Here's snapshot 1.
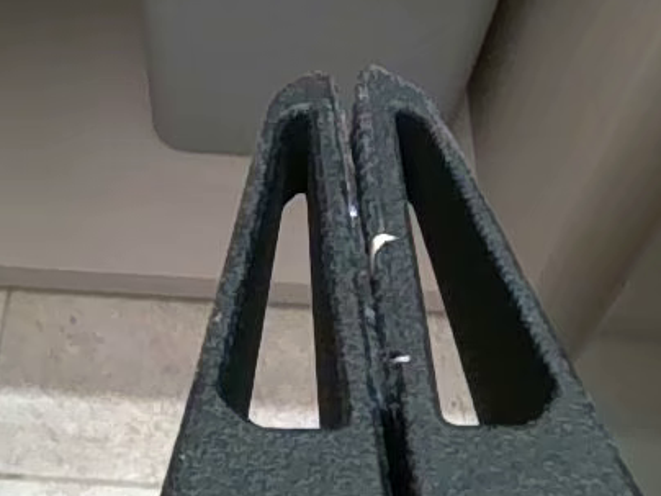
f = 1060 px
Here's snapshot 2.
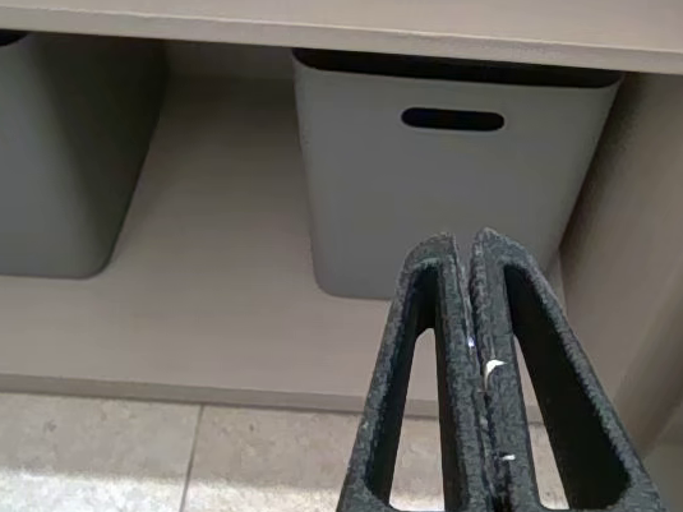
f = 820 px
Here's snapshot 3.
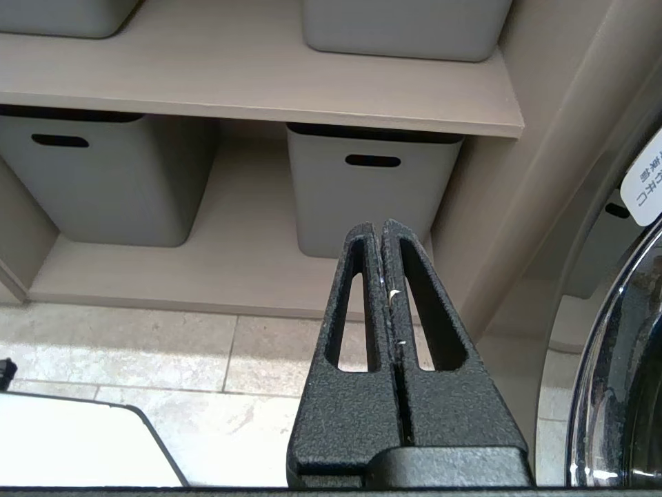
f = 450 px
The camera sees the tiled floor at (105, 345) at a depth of 32 inches.
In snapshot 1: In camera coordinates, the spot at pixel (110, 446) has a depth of 31 inches.
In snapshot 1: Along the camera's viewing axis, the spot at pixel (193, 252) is 33 inches out.
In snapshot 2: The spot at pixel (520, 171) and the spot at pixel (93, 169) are 17 inches apart.
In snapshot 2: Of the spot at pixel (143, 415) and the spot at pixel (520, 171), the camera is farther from the spot at pixel (143, 415).
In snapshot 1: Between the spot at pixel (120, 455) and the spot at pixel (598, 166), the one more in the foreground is the spot at pixel (598, 166).
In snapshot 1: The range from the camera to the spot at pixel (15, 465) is 30 inches.
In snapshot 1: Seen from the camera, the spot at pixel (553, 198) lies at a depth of 28 inches.
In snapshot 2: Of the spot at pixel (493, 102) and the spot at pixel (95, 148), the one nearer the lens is the spot at pixel (493, 102).
